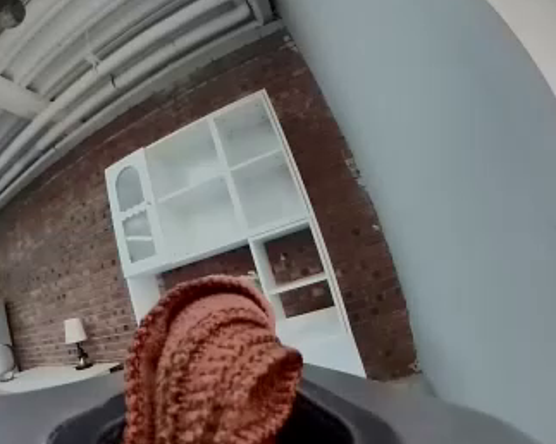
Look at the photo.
Find the rust-red knitted cloth and give the pixel.
(202, 396)
Depth of the surface at (188, 140) from the viewer? A rough figure will do.
It's 4 feet away.
At what distance from the camera does the surface at (370, 276) appear? A rough figure will do.
Close to 4 feet.
